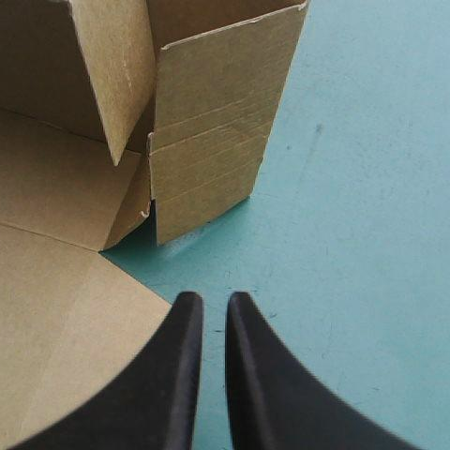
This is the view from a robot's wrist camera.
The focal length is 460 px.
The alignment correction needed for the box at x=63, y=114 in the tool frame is 4.9 inches to the left and 0.2 inches up.
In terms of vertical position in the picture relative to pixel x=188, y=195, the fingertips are further down.
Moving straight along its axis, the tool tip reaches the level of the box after 11.3 inches.
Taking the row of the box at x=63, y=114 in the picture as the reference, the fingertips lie below it.
